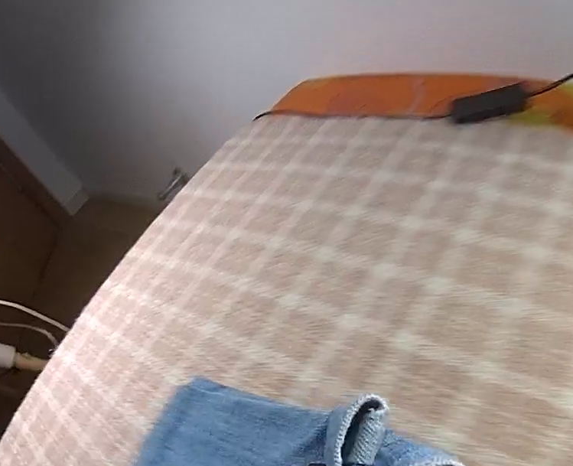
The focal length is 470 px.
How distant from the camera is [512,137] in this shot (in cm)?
31.3

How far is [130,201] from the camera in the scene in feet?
4.22

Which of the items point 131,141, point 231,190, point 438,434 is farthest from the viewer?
point 131,141

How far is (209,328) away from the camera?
11.96 inches

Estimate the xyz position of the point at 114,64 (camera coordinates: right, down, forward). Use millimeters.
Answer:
(-310, -317, 777)

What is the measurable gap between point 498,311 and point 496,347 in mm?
21

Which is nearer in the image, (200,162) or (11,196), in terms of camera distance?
(200,162)

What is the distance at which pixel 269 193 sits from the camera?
0.39m

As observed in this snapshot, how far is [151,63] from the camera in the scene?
2.342ft

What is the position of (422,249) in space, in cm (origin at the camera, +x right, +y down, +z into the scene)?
(8.0, 0.8, 27.2)

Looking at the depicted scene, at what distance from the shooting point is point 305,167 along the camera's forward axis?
395mm

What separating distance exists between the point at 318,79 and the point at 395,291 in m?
0.35

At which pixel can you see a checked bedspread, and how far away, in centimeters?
(526, 313), 21.2 centimeters

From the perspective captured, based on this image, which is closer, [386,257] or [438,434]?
[438,434]

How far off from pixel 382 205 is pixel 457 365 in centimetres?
13.7

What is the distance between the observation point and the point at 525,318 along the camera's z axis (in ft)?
0.69

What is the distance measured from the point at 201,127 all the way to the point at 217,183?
37.5 cm

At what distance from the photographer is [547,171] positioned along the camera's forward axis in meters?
0.28
